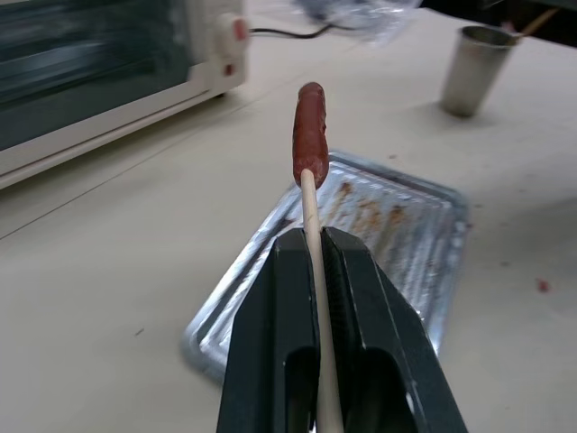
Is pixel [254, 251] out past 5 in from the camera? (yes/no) yes
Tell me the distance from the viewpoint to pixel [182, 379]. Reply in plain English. Looking through the camera, pixel [182, 379] is about 202 mm away.
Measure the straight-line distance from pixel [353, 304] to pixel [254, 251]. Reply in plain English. The distance separating pixel [353, 304] and pixel [254, 251] is roughly 198 mm.
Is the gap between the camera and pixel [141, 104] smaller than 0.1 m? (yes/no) no
